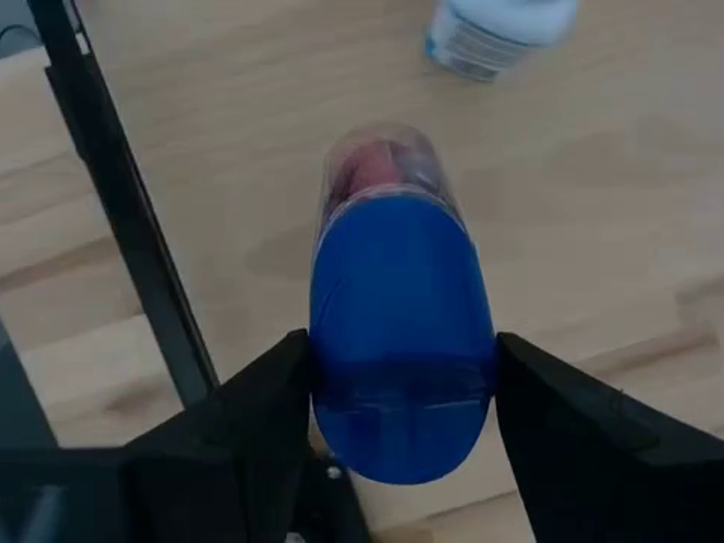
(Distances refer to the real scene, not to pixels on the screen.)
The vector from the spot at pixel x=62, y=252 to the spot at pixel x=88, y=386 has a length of 10.5 centimeters.
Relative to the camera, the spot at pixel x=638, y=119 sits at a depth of 20.8 centimeters.
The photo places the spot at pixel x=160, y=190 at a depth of 20.7 centimeters.
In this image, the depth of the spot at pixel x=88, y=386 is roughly 37.4 centimeters.
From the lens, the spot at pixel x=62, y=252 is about 35.4 centimeters away.
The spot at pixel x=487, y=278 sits 21.8 centimeters from the camera.
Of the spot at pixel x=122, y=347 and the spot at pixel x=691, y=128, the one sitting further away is the spot at pixel x=122, y=347.
